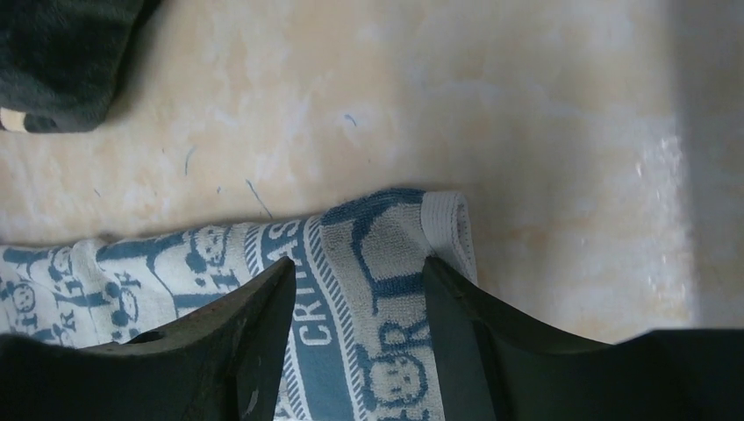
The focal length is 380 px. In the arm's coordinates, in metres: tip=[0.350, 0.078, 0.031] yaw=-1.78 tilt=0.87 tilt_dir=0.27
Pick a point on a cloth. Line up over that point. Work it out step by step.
Cloth: pixel (94, 291)
Where the gripper would land: (365, 263)
Offset right in the image ≈ -0.218 m
Offset up in the image ≈ -0.048 m
Image right, in the arm's axes = (cos(yaw), sin(yaw)) = (cos(-1.78), sin(-1.78)) = (-0.208, -0.978)
Image up, in the arm's axes = (-sin(yaw), cos(yaw)) = (0.978, -0.208)
Move = offset right * image right + offset up * image up = -0.218 * (-0.208, -0.978) + (-0.048) * (0.978, -0.208) = (-0.002, 0.223) m
Goal = tip + move = (0.350, 0.078) + (-0.002, 0.223) = (0.348, 0.301) m
Distance to move = sqrt((-0.002)^2 + 0.223^2) = 0.223 m
Lined up to begin with (within 0.02 m)? 0.223 >= 0.02, so no
